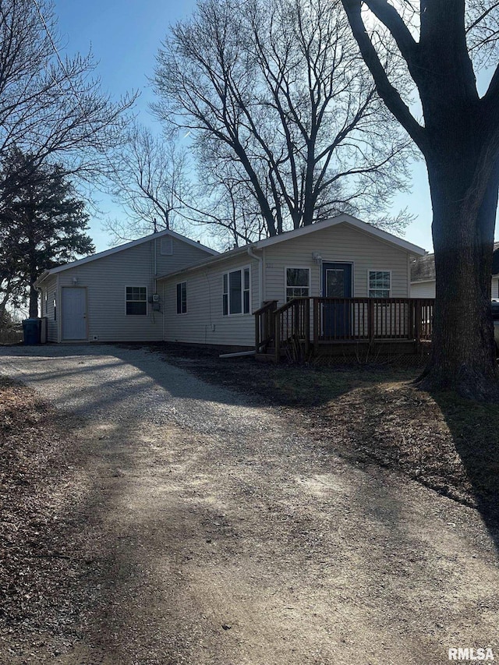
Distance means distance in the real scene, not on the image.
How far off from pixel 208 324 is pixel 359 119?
1431cm

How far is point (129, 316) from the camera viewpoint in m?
22.0

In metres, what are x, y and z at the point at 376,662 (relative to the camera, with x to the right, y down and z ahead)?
(0.53, 1.38, 2.23)

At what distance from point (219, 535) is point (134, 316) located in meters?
19.4

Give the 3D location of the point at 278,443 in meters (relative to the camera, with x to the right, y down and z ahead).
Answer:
(0.31, 1.18, 5.62)

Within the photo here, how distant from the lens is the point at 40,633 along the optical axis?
2371 mm

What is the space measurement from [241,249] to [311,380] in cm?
606

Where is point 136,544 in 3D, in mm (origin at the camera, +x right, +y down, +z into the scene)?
(-688, 1286, 3232)

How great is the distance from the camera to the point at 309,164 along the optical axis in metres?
26.3

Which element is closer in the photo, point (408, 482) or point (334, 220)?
point (408, 482)

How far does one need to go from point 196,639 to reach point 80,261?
19860 millimetres

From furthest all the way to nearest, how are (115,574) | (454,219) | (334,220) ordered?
(334,220) → (454,219) → (115,574)

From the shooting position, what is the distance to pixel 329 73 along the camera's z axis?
2527 centimetres

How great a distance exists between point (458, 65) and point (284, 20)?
65.8ft

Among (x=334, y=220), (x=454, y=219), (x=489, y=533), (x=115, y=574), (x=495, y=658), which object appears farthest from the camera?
(x=334, y=220)

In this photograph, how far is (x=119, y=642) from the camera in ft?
7.59

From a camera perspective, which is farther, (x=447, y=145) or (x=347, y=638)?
(x=447, y=145)

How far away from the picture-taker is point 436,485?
4.41 metres

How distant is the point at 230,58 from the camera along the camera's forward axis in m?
25.1

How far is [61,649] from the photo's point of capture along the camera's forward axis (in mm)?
2268

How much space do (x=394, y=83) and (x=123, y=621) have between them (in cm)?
2052

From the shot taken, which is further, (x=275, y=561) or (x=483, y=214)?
(x=483, y=214)

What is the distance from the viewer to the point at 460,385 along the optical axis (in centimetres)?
679
